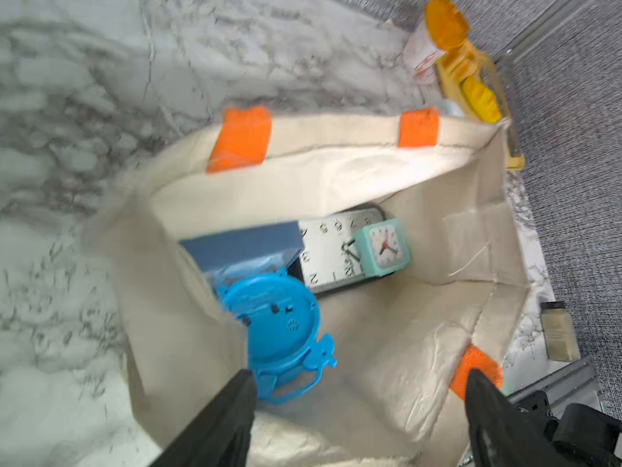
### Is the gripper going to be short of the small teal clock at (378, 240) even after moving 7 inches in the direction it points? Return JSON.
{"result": true}

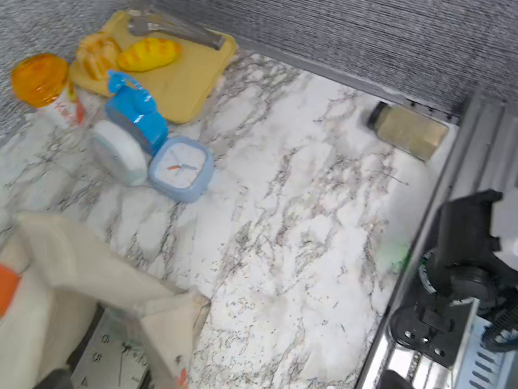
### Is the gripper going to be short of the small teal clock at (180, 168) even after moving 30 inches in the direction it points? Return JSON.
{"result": false}

